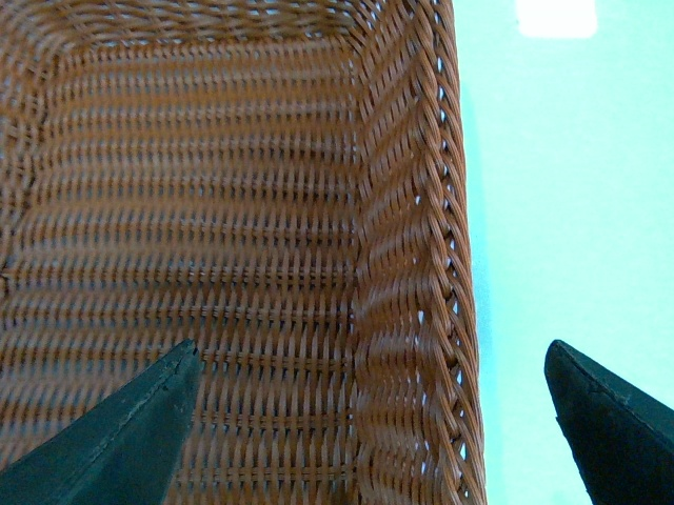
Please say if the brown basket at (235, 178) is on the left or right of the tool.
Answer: left
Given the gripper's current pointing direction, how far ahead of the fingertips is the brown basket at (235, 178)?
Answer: ~132 millimeters
